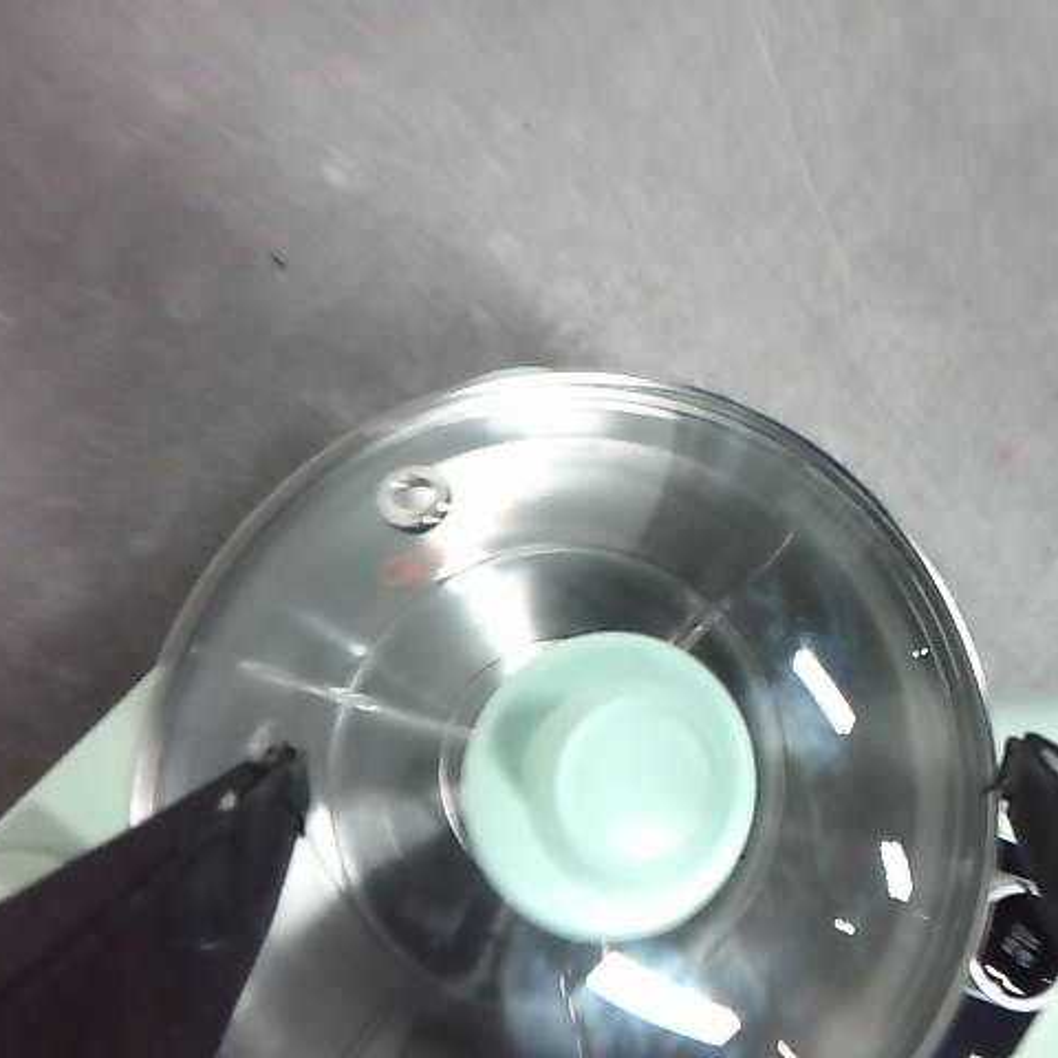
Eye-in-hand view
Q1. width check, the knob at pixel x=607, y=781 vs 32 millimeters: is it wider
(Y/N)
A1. Y

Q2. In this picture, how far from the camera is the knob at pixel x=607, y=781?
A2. 5.7 inches

